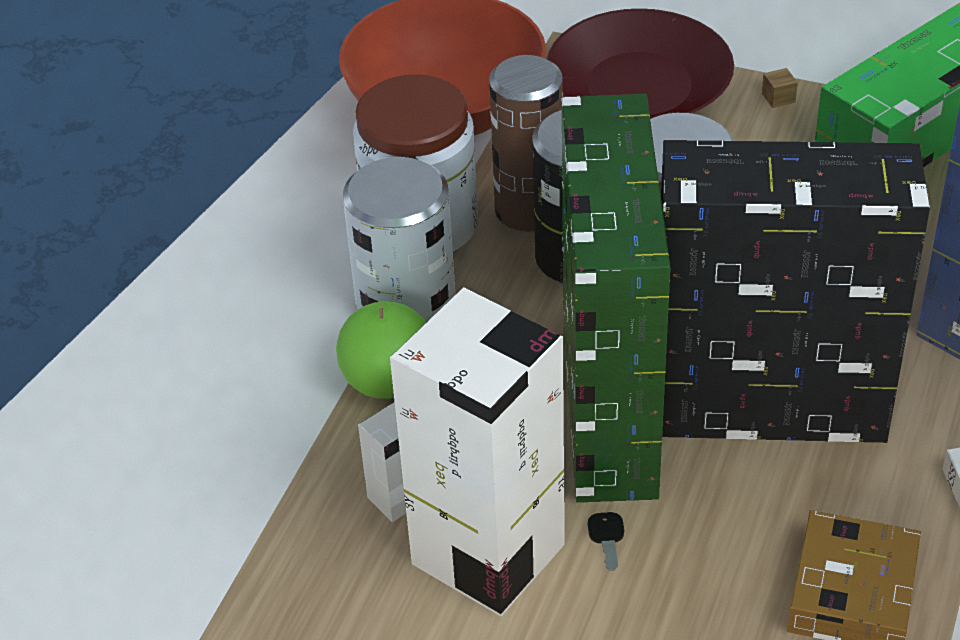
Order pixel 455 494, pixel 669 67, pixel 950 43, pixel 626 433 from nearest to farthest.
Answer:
pixel 455 494, pixel 626 433, pixel 950 43, pixel 669 67

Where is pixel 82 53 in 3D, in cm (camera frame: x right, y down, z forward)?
(-62.9, -42.2, 288.3)

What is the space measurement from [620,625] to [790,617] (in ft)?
0.344

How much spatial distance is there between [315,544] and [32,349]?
132.8cm

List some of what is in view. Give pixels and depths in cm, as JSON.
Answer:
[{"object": "can", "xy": [400, 235], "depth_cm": 125.2}]

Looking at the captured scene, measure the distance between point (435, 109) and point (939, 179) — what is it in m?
0.406

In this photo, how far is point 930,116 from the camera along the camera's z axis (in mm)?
1391

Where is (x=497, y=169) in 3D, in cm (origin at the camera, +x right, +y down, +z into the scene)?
(1.3, -11.3, 136.3)

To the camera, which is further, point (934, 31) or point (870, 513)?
point (934, 31)

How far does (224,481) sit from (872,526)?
0.429 meters

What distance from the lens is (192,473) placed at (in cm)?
123.6

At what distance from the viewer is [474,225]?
4.540ft

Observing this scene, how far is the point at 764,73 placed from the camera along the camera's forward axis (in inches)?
58.63

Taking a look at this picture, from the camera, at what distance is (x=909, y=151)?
1118 mm

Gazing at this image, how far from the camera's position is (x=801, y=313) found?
1150mm

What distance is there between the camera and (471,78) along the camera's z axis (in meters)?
1.525

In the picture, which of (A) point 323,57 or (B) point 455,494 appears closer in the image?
(B) point 455,494

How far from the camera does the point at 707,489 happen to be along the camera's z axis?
1209mm
